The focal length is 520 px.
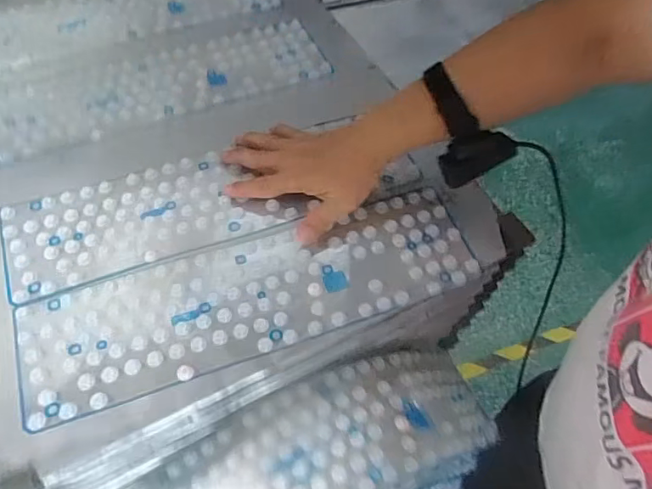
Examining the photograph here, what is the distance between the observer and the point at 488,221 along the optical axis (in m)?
0.62

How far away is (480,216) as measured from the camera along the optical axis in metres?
0.62

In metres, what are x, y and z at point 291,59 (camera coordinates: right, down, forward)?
(-0.044, -0.239, 0.665)

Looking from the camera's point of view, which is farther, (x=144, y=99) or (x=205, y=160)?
(x=144, y=99)

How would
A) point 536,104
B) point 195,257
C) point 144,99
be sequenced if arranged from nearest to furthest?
point 536,104, point 195,257, point 144,99

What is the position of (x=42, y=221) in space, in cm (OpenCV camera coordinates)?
(-28.0, -2.3, 50.7)

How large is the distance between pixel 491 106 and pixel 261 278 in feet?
0.86

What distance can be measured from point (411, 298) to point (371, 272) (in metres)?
0.04

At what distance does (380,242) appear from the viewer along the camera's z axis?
1.684ft

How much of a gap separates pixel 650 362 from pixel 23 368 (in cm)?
46.5

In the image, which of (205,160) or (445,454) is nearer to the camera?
(445,454)

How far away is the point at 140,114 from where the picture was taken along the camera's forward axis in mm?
603

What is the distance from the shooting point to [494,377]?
1.42 metres

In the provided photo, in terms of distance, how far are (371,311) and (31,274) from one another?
316 mm

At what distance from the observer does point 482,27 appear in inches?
76.10

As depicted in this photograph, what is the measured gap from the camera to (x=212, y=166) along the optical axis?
55.5cm

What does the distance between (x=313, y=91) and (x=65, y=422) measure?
446 mm

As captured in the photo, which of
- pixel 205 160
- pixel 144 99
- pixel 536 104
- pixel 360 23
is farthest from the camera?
pixel 360 23

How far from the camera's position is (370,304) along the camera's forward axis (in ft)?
1.58

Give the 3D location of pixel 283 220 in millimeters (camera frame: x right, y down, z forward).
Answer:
(-44, -25, 528)

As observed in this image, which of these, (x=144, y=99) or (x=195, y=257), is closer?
(x=195, y=257)

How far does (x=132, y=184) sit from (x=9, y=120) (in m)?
0.17

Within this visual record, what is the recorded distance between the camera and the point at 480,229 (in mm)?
620
